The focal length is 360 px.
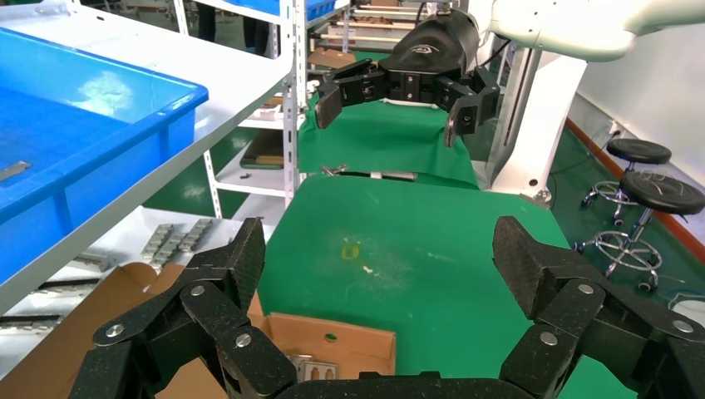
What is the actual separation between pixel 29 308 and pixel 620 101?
364.8cm

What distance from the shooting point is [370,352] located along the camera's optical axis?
50.0 cm

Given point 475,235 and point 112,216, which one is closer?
point 112,216

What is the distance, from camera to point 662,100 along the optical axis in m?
2.437

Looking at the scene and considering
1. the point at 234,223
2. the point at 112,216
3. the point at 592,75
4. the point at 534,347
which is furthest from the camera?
the point at 592,75

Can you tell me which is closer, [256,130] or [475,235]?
[475,235]

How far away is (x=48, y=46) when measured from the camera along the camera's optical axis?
405 millimetres

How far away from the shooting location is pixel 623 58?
2.888 metres

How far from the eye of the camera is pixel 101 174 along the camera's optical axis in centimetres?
28.9

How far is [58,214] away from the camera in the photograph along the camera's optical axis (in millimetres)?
256

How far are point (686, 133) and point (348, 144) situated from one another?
2.236m

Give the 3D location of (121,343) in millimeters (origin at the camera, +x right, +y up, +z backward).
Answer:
(-57, -34, -88)

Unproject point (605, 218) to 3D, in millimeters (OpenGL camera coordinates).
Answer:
(1626, -91, -2313)

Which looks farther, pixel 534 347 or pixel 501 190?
pixel 501 190

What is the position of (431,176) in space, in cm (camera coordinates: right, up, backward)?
(30.3, 10.7, -141.4)

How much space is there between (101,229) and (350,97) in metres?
0.240

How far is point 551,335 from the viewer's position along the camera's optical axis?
0.284 feet

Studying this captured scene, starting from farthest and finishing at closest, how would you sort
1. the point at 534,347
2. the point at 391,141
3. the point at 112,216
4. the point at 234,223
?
the point at 391,141 > the point at 234,223 > the point at 112,216 > the point at 534,347

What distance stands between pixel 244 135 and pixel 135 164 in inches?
103.79

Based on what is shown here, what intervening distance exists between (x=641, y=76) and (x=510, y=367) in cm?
349.2

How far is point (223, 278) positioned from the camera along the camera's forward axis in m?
0.115

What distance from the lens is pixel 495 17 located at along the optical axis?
52.3 cm

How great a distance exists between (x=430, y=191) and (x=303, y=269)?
395 mm
